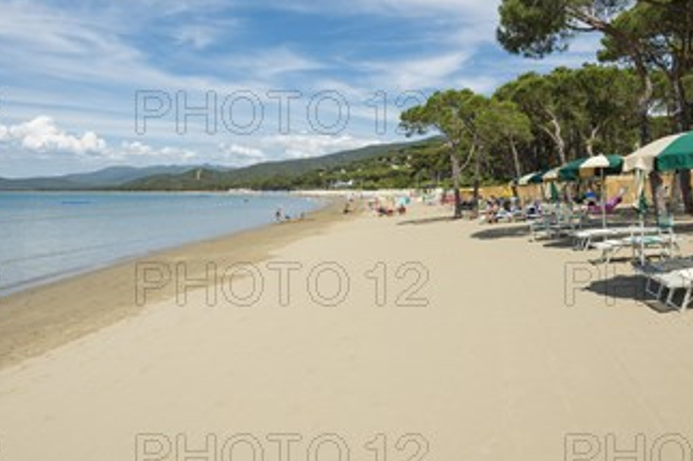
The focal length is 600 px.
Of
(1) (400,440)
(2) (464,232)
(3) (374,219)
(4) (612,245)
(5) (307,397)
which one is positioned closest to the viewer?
(1) (400,440)

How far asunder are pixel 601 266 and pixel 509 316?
4389mm

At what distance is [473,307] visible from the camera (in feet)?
28.0

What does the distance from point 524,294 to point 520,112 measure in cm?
2608

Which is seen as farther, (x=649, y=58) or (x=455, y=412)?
(x=649, y=58)

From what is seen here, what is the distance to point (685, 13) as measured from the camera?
15.6 meters

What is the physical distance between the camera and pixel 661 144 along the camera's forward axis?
807 cm

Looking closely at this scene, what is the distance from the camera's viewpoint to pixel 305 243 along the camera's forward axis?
2248cm

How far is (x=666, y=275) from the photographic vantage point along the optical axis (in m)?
7.69

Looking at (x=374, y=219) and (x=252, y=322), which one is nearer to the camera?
(x=252, y=322)

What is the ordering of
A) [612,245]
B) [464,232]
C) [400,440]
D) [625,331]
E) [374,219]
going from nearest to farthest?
[400,440] < [625,331] < [612,245] < [464,232] < [374,219]

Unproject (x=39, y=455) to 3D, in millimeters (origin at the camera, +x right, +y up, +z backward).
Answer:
(-2304, -1668, -4714)

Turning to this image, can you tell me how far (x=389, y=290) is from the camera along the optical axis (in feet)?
33.8

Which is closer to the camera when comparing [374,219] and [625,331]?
[625,331]

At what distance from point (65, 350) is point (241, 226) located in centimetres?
3228

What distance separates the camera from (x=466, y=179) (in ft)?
240

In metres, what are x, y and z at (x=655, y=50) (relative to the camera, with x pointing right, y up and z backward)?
(10.66, 6.26, -20.32)

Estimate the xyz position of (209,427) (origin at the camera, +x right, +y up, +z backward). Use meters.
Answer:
(-1.08, -1.53, -4.93)

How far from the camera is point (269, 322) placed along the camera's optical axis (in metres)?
8.45

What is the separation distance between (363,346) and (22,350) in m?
4.78

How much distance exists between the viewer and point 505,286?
9995 mm

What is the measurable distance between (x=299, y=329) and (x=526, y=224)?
1702 centimetres

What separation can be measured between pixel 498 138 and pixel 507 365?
28310mm
